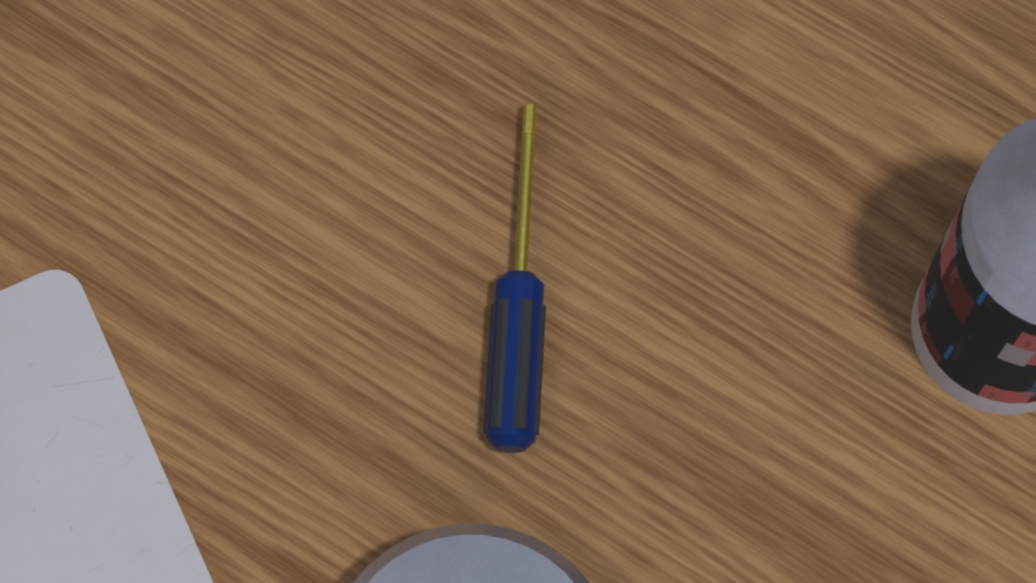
Measured from the camera, pixel x=979, y=156 is 744mm away.
The screwdriver at x=516, y=330 has a depth from the camera of 714mm.
Along the camera's viewing axis, pixel x=953, y=330 is 676mm out.
A string stretched from pixel x=536, y=415 to the screwdriver at x=516, y=330 would measure 27mm.
Measured from the camera, pixel x=536, y=415 is 711mm away.
The camera is separated from pixel x=909, y=315 by 729mm.
